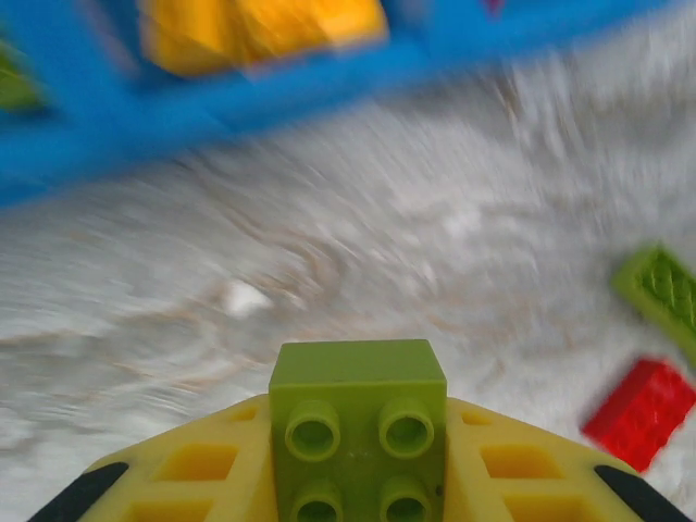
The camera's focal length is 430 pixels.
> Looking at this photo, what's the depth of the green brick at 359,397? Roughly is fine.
around 0.08 metres
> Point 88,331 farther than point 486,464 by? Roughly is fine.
around 0.15 metres
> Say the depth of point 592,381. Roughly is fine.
around 0.26 metres
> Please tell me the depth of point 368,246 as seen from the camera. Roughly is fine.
around 0.24 metres
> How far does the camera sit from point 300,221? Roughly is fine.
around 0.24 metres
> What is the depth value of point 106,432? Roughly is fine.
around 0.22 metres
